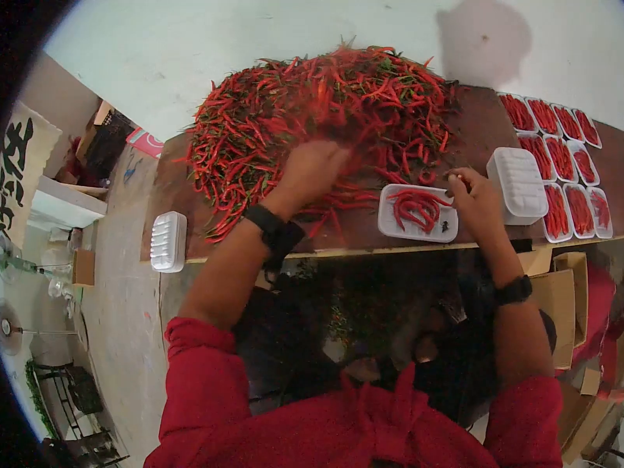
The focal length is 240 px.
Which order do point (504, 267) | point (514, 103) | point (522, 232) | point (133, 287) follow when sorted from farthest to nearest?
point (133, 287) → point (514, 103) → point (522, 232) → point (504, 267)

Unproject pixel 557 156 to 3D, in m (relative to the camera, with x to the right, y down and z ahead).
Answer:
(0.557, -0.201, 0.313)

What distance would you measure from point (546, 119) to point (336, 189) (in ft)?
1.962

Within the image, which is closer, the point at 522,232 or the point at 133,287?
the point at 522,232

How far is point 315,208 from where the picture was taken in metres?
0.419

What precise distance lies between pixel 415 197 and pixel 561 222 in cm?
35.2

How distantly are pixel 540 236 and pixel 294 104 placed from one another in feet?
1.840

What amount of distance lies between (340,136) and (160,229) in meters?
0.438

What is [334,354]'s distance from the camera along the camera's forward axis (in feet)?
2.090

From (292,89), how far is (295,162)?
21.2 cm

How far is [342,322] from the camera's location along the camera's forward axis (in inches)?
25.49

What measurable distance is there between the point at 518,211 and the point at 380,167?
246mm

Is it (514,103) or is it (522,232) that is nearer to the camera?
(522,232)

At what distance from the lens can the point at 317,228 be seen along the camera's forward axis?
16.56 inches

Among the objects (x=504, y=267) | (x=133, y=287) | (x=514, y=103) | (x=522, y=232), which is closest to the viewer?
(x=504, y=267)

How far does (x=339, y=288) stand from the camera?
674mm

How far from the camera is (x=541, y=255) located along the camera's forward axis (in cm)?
35.9

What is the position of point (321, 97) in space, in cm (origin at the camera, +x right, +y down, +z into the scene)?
(0.8, -25.5, 39.7)

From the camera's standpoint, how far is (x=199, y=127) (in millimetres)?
501

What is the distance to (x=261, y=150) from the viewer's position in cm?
47.0

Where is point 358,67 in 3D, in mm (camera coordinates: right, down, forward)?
(73, -312, 364)

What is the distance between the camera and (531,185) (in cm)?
26.5
